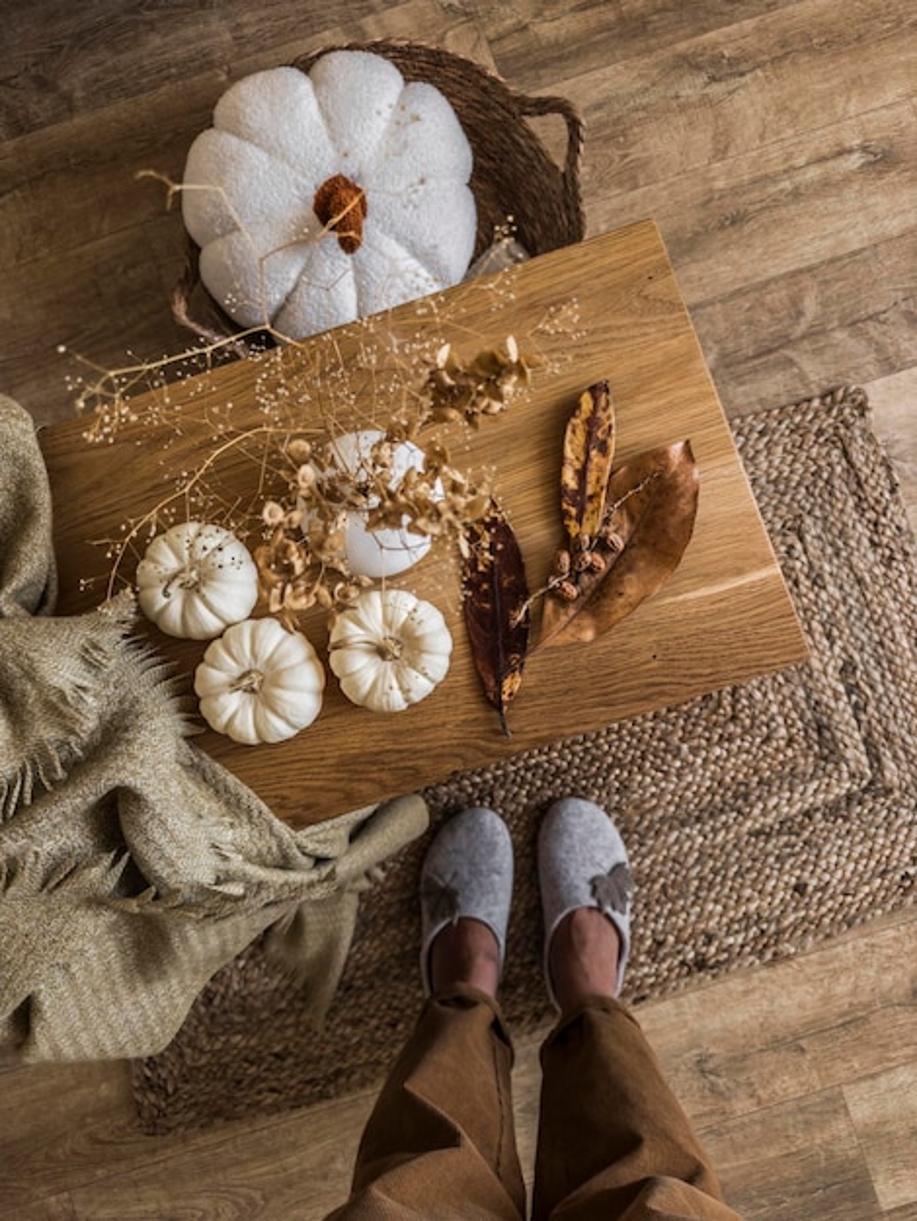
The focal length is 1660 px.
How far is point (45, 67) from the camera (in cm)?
209.2
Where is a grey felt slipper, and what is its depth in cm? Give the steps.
Pixel: (584, 872)
Edge pixels: (572, 798), (619, 991)
Apparent size = sqrt((619 - 572)^2 + (991 - 798)^2) = 199 px
Physical size ≈ 23.0 cm
Depth = focal length * physical size / apparent size = 1660 * 23.0 / 199 = 191.9 cm
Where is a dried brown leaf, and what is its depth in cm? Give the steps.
Pixel: (496, 607)
Edge pixels: (492, 502), (504, 732)
Apparent size = sqrt((504 - 492)^2 + (732 - 502)^2) = 230 px
Physical size ≈ 22.2 cm
Depth = focal length * physical size / apparent size = 1660 * 22.2 / 230 = 160.2 cm
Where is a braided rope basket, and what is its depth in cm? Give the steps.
Pixel: (492, 184)
Edge pixels: (172, 293), (578, 114)
Apparent size = sqrt((578 - 172)^2 + (293 - 114)^2) = 444 px
Physical size ≈ 50.0 cm
Depth = focal length * physical size / apparent size = 1660 * 50.0 / 444 = 186.9 cm
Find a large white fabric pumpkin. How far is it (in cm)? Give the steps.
Pixel: (330, 196)
Edge pixels: (198, 242), (467, 141)
Apparent size = sqrt((467 - 198)^2 + (242 - 141)^2) = 287 px
Physical size ≈ 31.1 cm
Depth = focal length * physical size / apparent size = 1660 * 31.1 / 287 = 179.9 cm
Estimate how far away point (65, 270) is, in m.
2.080
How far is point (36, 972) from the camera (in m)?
1.587
